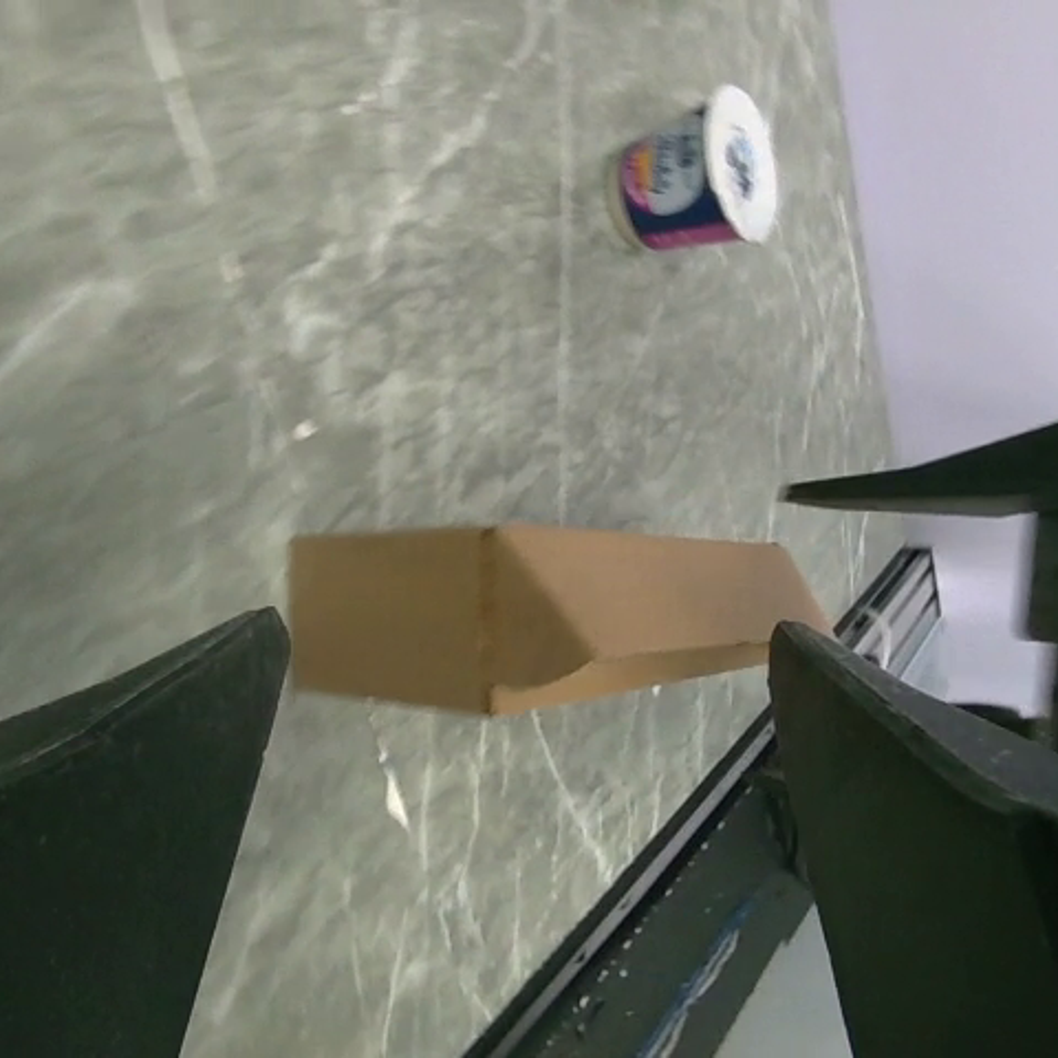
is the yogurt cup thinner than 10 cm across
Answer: yes
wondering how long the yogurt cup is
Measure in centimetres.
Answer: 8.3 cm
